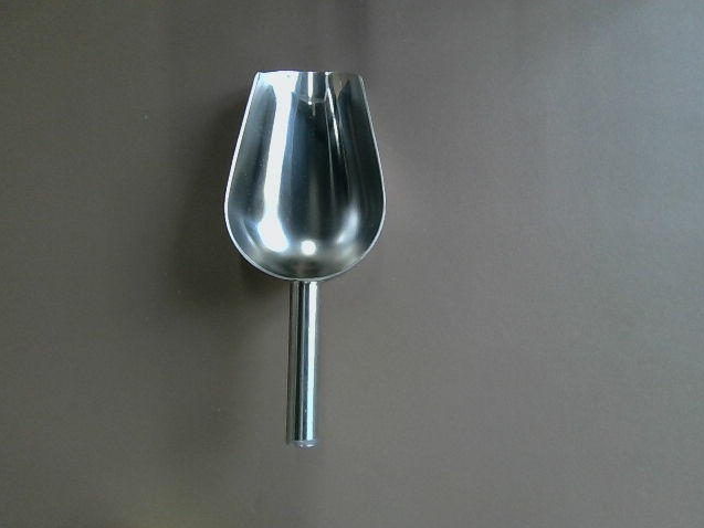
[request] At what distance from the camera does the surface at (x=140, y=357) appear?
[reply] 349 millimetres
[request] Could you tell me how far apart the surface at (x=480, y=335) and the surface at (x=130, y=281) really are?
[reply] 241 millimetres
[request] Depth estimate for the surface at (x=174, y=421), please.
[reply] 349 millimetres
[request] How far would I have to move to get from the surface at (x=406, y=86) to the surface at (x=140, y=357) in a straight line?
[reply] 258 millimetres
